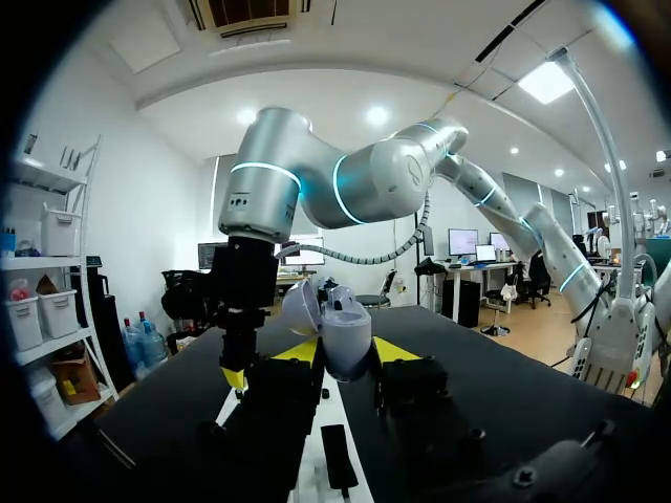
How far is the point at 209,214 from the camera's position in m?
2.67

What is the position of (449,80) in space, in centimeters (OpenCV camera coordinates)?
(96.5, -164.3, 140.0)

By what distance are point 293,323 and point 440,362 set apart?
332 mm

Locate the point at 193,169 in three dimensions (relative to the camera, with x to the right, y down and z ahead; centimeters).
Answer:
(-219.8, -125.1, 244.9)

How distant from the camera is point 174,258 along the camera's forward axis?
6.854 ft

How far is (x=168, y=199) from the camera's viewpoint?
6.331ft

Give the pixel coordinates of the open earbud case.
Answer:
(341, 324)

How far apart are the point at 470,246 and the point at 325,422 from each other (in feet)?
9.89

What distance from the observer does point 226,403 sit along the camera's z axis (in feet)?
0.70

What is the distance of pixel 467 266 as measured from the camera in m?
2.25

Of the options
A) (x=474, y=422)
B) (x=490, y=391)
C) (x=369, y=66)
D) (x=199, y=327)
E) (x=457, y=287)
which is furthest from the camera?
(x=457, y=287)

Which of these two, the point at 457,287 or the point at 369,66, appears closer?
the point at 369,66

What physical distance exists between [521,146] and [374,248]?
278.8cm

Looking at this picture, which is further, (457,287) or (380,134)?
(380,134)

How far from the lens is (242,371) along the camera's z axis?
0.717 ft

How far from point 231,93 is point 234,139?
95.4 cm

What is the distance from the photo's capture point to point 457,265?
7.409ft

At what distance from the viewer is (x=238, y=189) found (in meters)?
0.22
